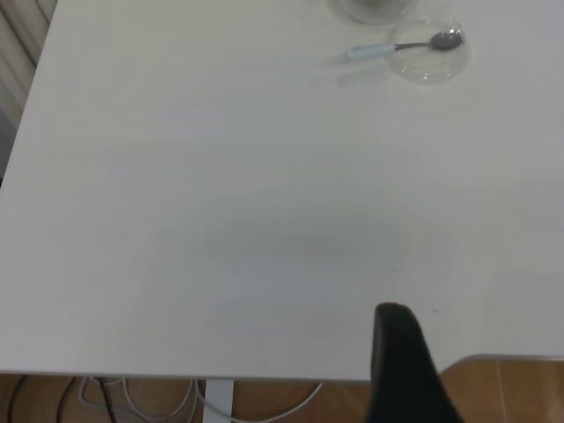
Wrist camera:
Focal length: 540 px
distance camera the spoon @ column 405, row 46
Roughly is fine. Approximately 58 cm.
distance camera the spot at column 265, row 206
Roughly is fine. Approximately 51 cm.
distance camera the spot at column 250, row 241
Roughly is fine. Approximately 49 cm.
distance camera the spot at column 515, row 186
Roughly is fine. Approximately 51 cm.
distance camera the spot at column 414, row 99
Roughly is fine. Approximately 56 cm.
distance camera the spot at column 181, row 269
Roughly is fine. Approximately 49 cm.
